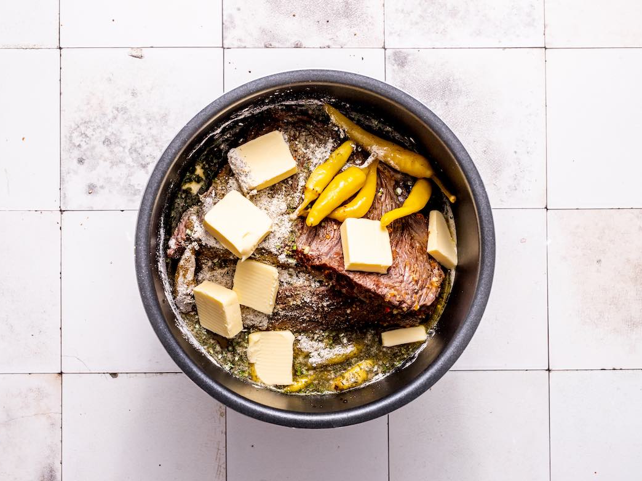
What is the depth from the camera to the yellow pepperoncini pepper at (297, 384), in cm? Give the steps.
Edges: (285, 392), (314, 374)
True size across the view ~ 2.7 cm
Size in the image = sqrt((314 - 285)**2 + (392 - 374)**2) = 34 px
Focal length ~ 1110 px
Depth = focal length * true size / size in the image = 1110 * 2.7 / 34 = 88.1 cm
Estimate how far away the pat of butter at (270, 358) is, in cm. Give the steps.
Edges: (270, 331), (270, 386)
True size across the view ~ 4.4 cm
Size in the image = 386 - 331 = 55 px
Depth = focal length * true size / size in the image = 1110 * 4.4 / 55 = 88.8 cm
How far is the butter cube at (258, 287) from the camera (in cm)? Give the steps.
Edges: (260, 262), (250, 308)
True size across the view ~ 3.6 cm
Size in the image = sqrt((260 - 250)**2 + (308 - 262)**2) = 47 px
Depth = focal length * true size / size in the image = 1110 * 3.6 / 47 = 85.0 cm
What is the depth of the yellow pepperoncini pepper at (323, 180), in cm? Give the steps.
Edges: (352, 141), (292, 214)
True size across the view ~ 7.3 cm
Size in the image = sqrt((352 - 292)**2 + (214 - 141)**2) = 94 px
Depth = focal length * true size / size in the image = 1110 * 7.3 / 94 = 86.2 cm
